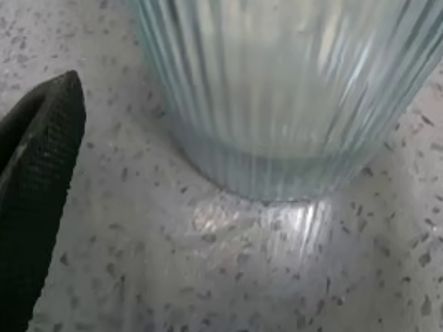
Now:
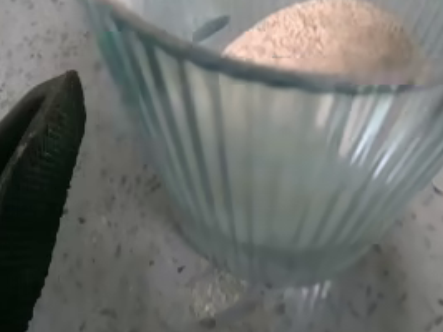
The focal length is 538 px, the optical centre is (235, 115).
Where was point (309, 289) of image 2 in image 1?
[304, 209]
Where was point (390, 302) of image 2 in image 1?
[380, 220]
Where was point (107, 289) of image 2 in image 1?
[114, 207]
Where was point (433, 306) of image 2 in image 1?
[420, 224]
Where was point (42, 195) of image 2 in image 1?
on the gripper
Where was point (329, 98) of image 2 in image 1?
out of view
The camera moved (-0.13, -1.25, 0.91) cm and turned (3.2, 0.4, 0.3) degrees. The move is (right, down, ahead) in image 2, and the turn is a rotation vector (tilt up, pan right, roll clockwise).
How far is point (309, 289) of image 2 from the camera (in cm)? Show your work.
Same point in image 1: (304, 209)
Lens distortion: small
Corrected for the turn = (304, 209) rotated by (-3.2, -0.4, -0.3) degrees = (302, 240)
Parallax in y = 240 - 289 = -49 px
Pixels from centre = 240 - 115 = 125 px
Depth = (focal length · move down - pixels from centre · move ahead) / parallax = (538 · (-1.25) - 125 · 0.91) / (-49) = (-672.5 - 113.75) / (-49) = -786.25 / (-49) = 16.0 cm
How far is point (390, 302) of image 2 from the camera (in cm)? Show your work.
Same point in image 1: (380, 220)
Lens distortion: small
Corrected for the turn = (380, 220) rotated by (-3.2, -0.4, -0.3) degrees = (378, 251)
Parallax in y = 251 - 302 = -51 px
Pixels from centre = 251 - 115 = 136 px
Depth = (focal length · move down - pixels from centre · move ahead) / parallax = (538 · (-1.25) - 136 · 0.91) / (-51) = (-672.5 - 123.76) / (-51) = -796.26 / (-51) = 15.6 cm
